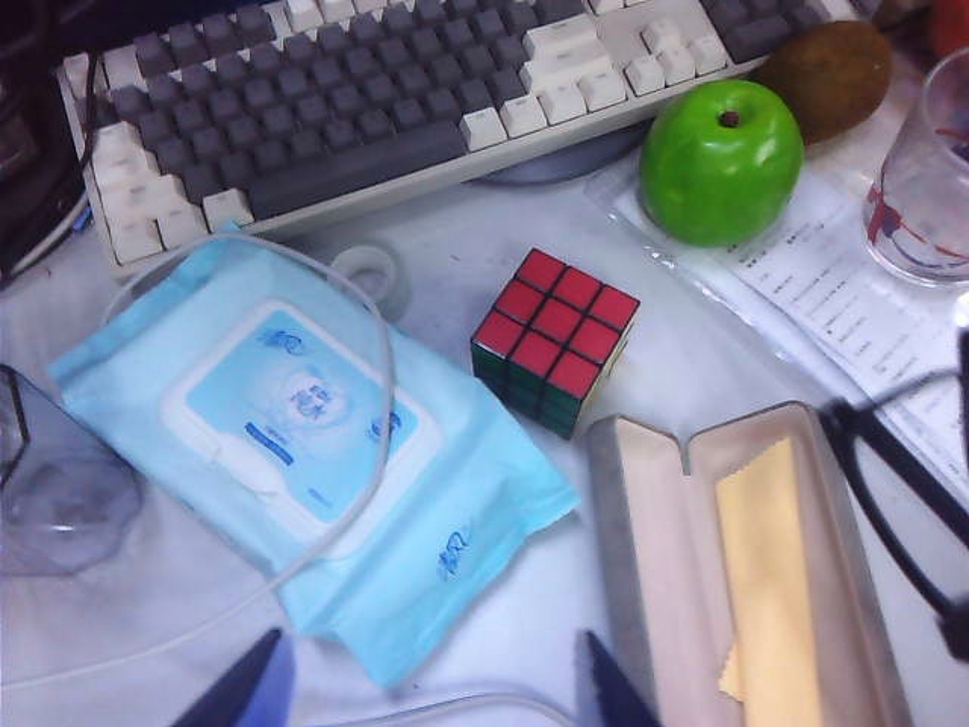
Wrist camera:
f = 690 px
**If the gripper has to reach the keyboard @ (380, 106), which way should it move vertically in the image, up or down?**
up

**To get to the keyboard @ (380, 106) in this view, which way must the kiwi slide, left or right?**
left

